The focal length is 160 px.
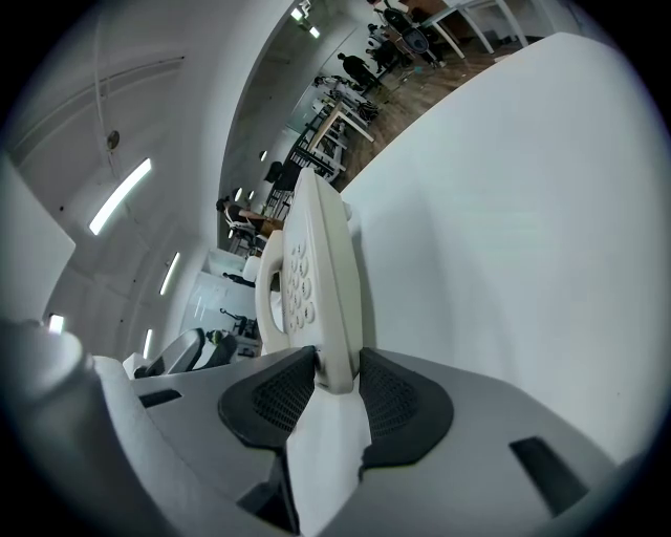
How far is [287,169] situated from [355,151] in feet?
4.853

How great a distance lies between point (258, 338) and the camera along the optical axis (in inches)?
161.12

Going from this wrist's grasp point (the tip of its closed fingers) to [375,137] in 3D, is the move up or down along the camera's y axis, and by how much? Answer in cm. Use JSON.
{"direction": "up", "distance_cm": 219.1}

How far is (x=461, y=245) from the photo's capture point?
9.3cm

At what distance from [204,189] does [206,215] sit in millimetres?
1000

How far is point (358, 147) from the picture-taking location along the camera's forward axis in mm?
2514

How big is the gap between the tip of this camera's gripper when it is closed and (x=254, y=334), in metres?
5.336

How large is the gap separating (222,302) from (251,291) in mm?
1057

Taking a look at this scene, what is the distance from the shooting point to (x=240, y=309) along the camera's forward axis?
4838 millimetres

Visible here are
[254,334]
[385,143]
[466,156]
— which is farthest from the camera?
[254,334]

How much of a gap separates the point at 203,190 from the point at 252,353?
462.0 cm

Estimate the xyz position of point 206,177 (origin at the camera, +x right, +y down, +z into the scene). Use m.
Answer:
(-2.862, -2.076, 2.600)

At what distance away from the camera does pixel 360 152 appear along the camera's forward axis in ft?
7.675

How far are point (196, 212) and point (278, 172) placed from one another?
3481mm

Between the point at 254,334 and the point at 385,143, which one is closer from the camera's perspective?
the point at 385,143

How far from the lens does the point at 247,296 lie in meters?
5.145

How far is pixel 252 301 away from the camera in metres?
5.166

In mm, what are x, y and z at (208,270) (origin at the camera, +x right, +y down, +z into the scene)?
(-4369, -60, 4560)

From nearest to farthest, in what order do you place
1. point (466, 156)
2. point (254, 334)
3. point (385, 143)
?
point (466, 156) < point (385, 143) < point (254, 334)

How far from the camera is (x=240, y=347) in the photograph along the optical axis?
360.4 cm

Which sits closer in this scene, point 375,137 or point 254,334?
point 375,137

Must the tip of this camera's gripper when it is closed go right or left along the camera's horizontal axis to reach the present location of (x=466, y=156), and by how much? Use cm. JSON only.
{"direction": "right", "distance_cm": 12.3}

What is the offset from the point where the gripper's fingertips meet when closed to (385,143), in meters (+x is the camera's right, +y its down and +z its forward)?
(0.676, -1.794, 1.637)

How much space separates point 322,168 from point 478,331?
111.60 inches

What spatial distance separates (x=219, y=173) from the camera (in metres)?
2.576

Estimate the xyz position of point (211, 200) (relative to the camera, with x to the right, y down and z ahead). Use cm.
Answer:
(-312.2, -178.1, 317.0)
